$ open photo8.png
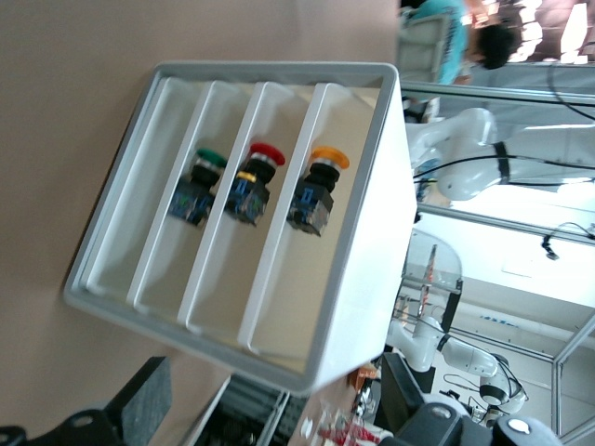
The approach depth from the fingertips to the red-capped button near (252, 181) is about 0.189 m.
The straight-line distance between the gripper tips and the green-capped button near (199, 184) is 0.256 m.
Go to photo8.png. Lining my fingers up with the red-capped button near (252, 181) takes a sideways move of 0.036 m left.
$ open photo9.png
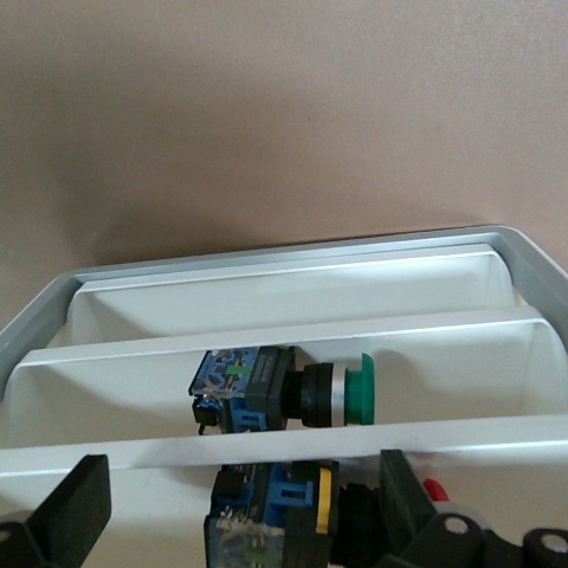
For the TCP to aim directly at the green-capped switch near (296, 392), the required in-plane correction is 0.019 m right and 0.014 m up.
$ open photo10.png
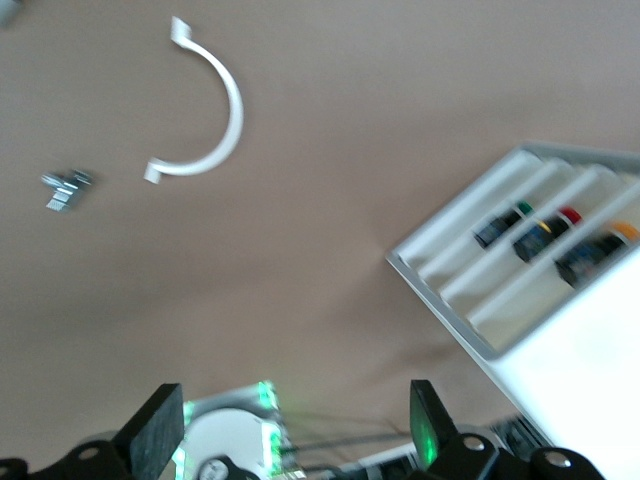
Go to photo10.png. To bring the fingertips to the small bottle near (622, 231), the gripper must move 0.323 m right, 0.055 m up and 0.244 m forward.
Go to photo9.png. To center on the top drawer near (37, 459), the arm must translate left.
